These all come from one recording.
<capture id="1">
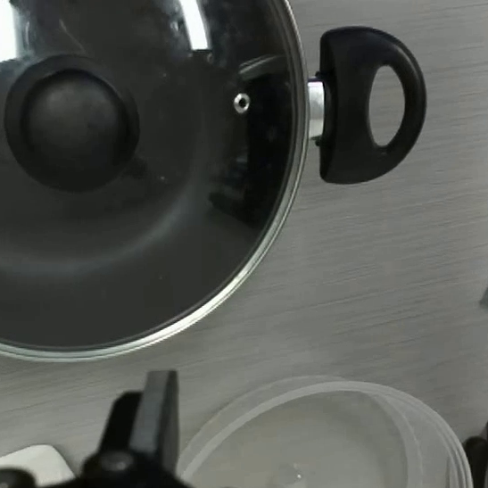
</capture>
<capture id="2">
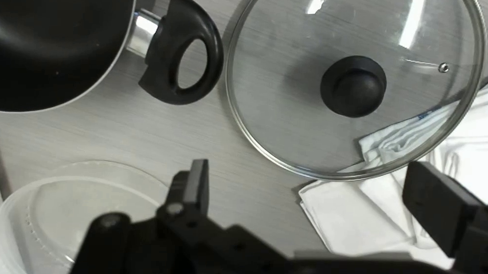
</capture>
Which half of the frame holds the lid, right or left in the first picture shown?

left

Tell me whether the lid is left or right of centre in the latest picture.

left

